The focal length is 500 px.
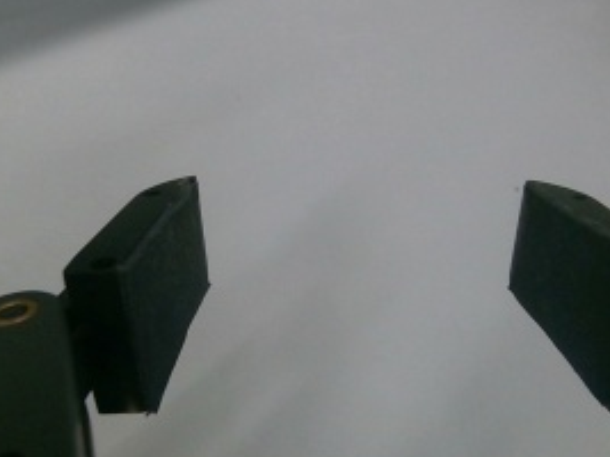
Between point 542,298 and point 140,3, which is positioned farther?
point 140,3

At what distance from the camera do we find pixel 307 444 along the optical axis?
0.141m

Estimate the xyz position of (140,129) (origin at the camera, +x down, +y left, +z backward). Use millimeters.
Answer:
(-37, 60, -184)

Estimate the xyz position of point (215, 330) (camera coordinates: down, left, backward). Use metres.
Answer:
(0.031, 0.027, -0.152)

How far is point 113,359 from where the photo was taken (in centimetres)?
7.6

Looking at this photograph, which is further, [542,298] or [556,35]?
[556,35]

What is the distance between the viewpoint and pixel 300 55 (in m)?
0.220

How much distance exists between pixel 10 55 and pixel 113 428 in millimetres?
143

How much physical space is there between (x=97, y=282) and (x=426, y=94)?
185mm

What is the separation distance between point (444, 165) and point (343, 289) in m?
0.074

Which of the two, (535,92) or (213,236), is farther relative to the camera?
(535,92)

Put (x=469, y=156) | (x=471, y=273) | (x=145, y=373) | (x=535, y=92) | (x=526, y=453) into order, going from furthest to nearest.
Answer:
(x=535, y=92) > (x=469, y=156) > (x=471, y=273) > (x=526, y=453) > (x=145, y=373)

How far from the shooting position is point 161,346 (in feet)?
0.280

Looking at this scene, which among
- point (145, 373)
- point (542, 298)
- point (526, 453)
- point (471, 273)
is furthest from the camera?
point (471, 273)

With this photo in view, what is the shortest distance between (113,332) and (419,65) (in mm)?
200

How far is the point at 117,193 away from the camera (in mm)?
169

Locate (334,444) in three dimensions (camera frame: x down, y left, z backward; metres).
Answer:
(0.062, -0.009, -0.142)

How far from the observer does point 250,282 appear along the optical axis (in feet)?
0.532

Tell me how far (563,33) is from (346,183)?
0.175 meters

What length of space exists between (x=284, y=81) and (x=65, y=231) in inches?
4.18

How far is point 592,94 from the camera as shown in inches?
9.76

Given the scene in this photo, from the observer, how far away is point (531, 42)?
0.844ft

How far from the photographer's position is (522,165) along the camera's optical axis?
213mm
